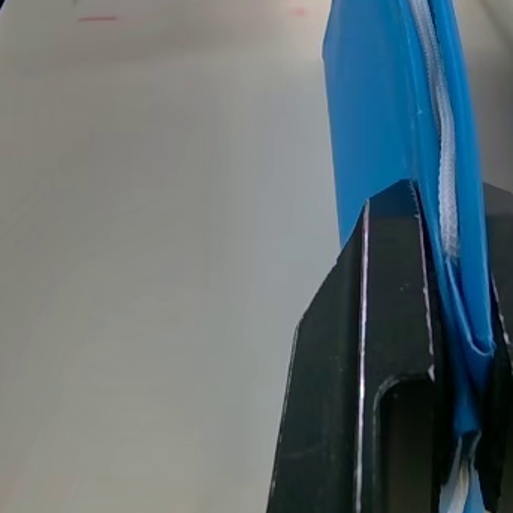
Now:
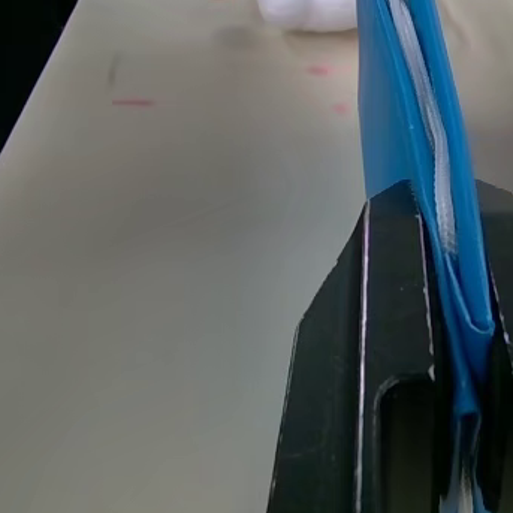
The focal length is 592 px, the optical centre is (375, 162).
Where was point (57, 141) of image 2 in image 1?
[27, 58]
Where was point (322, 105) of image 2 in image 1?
[284, 12]
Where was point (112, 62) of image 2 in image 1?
out of view
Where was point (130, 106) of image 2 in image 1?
[97, 23]
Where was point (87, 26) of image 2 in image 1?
out of view
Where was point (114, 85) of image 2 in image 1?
[79, 5]
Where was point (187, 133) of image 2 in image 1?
[154, 44]
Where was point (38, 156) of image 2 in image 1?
[8, 72]
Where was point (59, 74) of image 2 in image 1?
out of view
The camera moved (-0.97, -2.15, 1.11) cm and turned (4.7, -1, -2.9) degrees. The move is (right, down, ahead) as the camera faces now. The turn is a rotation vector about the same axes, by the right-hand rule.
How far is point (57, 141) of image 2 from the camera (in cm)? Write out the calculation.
Same point in image 1: (27, 58)
Lens distortion: small
Without the rotation = (27, 58) rotated by (-4.7, 1, 2.9) degrees = (49, 91)
Parallax in y = 91 - 141 = -50 px
Pixels from centre = 91 - 162 = -71 px
Depth = (focal length * move down - pixels from centre * move ahead) / parallax = (592 * (-2.15) - (-71) * 1.11) / (-50) = (-1272.8 - (-78.81)) / (-50) = -1193.99 / (-50) = 23.9 cm
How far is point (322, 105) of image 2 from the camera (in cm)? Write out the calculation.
Same point in image 1: (284, 12)
Lens distortion: small
Without the rotation = (284, 12) rotated by (-4.7, 1, 2.9) degrees = (302, 59)
Parallax in y = 59 - 105 = -46 px
Pixels from centre = 59 - 162 = -103 px
Depth = (focal length * move down - pixels from centre * move ahead) / parallax = (592 * (-2.15) - (-103) * 1.11) / (-46) = (-1272.8 - (-114.33)) / (-46) = -1158.47 / (-46) = 25.2 cm
